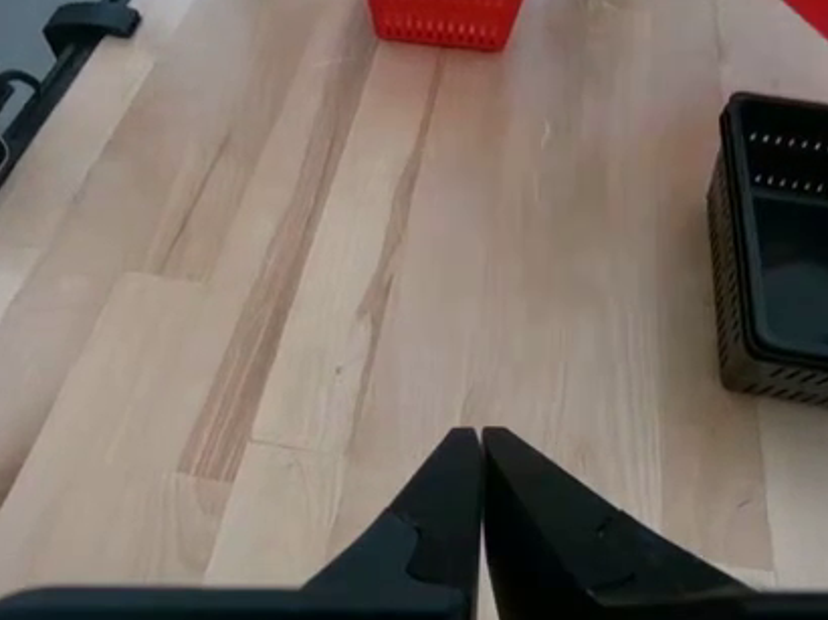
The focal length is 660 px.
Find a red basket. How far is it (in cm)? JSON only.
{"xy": [449, 11], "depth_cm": 41.2}
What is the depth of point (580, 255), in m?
0.354
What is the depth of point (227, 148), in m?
0.385
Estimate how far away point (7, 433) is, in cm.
28.9
